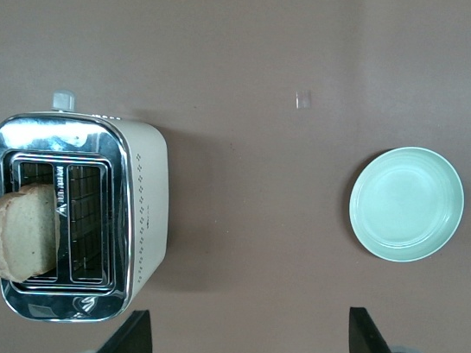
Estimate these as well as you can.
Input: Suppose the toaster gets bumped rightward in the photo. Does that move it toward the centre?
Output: Yes.
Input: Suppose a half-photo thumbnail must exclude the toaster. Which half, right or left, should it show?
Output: Right.
